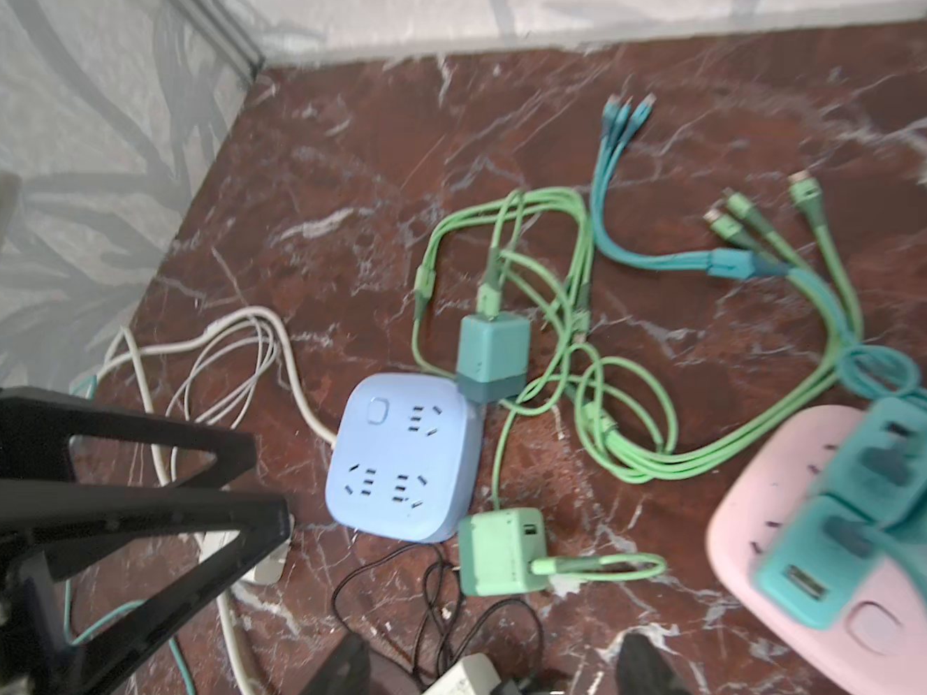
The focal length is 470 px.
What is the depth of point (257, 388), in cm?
41.8
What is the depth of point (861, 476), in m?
0.168
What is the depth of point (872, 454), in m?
0.169
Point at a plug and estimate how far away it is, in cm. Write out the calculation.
Location: (492, 339)
Edges: (457, 354), (526, 360)
Span in the image = sqrt((526 - 457)**2 + (360 - 354)**2) = 69 px
Physical span ~ 4.3 cm
Depth = focal length * physical span / span in the image = 470 * 4.3 / 69 = 29.3 cm
